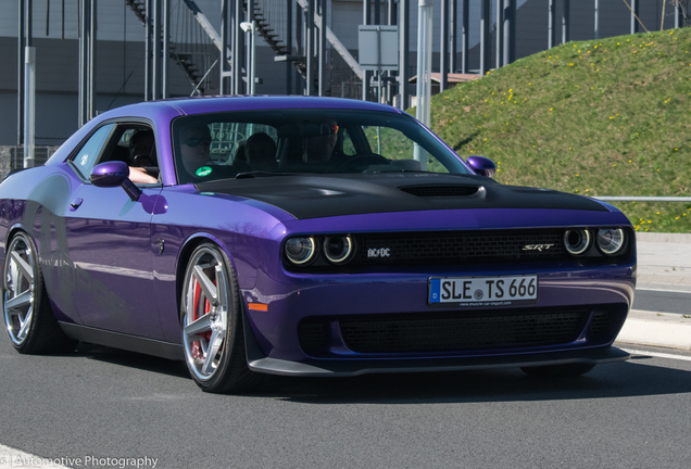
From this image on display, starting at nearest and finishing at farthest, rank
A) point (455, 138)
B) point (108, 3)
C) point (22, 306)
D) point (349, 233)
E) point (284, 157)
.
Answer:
point (349, 233) → point (284, 157) → point (22, 306) → point (455, 138) → point (108, 3)

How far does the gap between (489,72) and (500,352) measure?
28153 millimetres

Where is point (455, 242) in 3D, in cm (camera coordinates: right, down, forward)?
(47, 4, 482)

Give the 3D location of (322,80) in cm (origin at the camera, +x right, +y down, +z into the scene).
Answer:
(-69, -455, 3322)

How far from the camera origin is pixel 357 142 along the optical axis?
619 cm

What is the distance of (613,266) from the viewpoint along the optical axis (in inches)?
203

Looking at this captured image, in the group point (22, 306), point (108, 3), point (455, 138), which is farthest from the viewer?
point (108, 3)

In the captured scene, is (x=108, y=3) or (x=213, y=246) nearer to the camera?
(x=213, y=246)

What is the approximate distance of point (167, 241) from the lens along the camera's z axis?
5363 millimetres

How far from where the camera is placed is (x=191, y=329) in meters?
5.23

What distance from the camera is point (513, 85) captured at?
30062mm

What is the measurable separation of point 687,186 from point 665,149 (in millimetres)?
2017

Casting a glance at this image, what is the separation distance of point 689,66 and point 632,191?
669cm

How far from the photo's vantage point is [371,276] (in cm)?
465

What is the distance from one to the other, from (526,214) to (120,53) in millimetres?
56344

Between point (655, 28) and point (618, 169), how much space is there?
43.3 m

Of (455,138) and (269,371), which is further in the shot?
(455,138)

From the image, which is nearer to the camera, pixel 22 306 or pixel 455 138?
pixel 22 306

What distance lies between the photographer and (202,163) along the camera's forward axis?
5.76 metres

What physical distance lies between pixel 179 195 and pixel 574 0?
61084mm

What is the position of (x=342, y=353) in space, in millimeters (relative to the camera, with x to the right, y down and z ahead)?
(-12, 511, 4816)

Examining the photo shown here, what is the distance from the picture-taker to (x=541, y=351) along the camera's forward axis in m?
5.08

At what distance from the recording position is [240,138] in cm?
587
